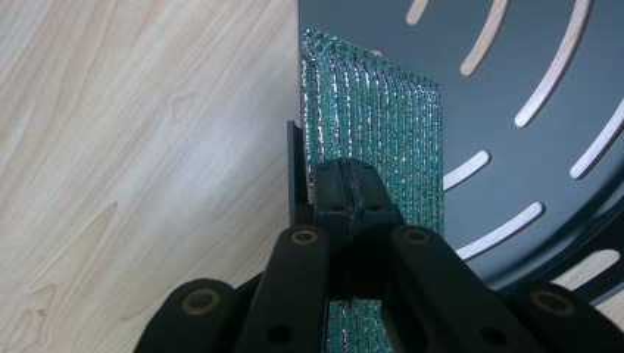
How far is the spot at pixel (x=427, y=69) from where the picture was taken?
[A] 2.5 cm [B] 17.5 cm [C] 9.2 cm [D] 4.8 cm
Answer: B
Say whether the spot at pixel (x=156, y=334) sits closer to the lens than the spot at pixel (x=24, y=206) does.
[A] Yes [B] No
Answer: A
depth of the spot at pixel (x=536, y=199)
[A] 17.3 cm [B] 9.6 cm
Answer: A
